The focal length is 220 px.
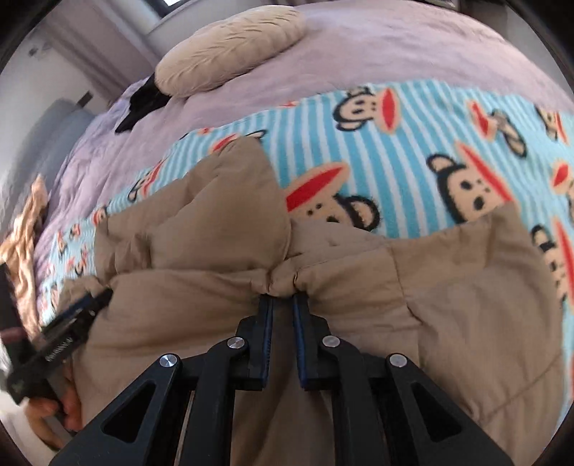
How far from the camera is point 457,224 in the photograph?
115 millimetres

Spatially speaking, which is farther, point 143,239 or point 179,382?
point 143,239

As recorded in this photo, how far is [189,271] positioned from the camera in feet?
0.406

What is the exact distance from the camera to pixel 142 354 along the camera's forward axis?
0.124 m

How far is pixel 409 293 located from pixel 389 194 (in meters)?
0.076

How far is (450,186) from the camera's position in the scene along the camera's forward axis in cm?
12.5

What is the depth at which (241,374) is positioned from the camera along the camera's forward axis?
0.066m

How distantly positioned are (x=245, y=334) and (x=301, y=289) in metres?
0.038

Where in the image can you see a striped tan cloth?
(25, 222)

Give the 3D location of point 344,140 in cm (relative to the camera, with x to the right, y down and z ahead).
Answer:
(5.6, -9.2, 17.4)

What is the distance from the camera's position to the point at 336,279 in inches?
4.16

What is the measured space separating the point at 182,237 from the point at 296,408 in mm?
120

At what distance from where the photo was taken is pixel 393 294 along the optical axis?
0.100 metres

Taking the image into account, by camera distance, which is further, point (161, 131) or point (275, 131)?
point (161, 131)

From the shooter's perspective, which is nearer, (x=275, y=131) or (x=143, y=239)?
(x=143, y=239)

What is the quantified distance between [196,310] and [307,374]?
80 millimetres

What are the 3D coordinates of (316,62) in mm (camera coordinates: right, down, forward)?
(53, -278, 247)

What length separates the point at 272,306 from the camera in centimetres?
10.6
